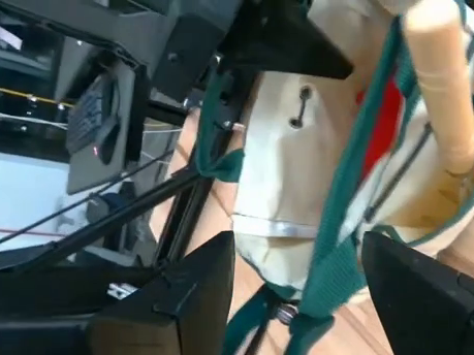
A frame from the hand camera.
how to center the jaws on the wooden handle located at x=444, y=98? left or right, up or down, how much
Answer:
Roughly 5.4 centimetres to the right and 4.3 centimetres up.
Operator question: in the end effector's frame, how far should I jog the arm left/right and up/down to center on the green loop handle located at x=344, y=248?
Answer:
To center the green loop handle located at x=344, y=248 on the tool axis, the gripper moves 2.5 centimetres to the right and 3.2 centimetres down.
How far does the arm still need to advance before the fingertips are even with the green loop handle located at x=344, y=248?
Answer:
The green loop handle located at x=344, y=248 is 5.0 centimetres ahead.
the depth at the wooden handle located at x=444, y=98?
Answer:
12.5 centimetres, roughly.
